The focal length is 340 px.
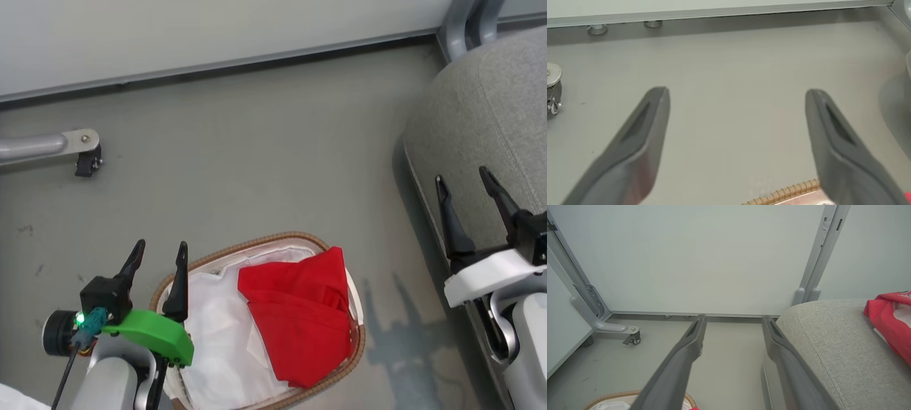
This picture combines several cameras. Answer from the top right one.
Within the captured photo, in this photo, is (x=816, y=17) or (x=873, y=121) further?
(x=816, y=17)

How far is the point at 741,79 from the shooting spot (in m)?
0.649

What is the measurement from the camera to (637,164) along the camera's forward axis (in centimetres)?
8.1

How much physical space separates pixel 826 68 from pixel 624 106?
0.405 m

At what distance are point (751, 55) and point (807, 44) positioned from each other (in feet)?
0.454

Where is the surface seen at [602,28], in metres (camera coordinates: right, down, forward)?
(-0.250, -0.148, 0.663)

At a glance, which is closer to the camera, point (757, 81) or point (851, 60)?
point (757, 81)

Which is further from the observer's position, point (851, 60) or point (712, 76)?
point (851, 60)

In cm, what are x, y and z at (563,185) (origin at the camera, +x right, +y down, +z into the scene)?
(-23.1, 11.6, 48.0)

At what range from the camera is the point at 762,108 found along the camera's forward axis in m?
0.611

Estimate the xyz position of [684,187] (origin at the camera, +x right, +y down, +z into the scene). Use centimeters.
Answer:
(-6.4, 12.4, 50.3)

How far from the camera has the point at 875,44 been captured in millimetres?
772

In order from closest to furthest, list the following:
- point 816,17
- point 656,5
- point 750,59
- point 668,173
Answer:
point 668,173 < point 656,5 < point 750,59 < point 816,17

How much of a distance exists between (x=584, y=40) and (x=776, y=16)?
0.424m

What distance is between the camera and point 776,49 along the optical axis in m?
0.713

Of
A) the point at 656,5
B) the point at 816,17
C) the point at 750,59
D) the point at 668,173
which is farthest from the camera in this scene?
the point at 816,17

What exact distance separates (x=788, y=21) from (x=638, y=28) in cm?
33.9

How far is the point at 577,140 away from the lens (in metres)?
0.523

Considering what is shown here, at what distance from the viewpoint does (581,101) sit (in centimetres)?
56.8

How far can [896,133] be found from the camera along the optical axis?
24.46 inches

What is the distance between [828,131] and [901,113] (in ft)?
2.099

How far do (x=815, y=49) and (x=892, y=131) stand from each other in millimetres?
231

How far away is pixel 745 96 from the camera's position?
2.049ft
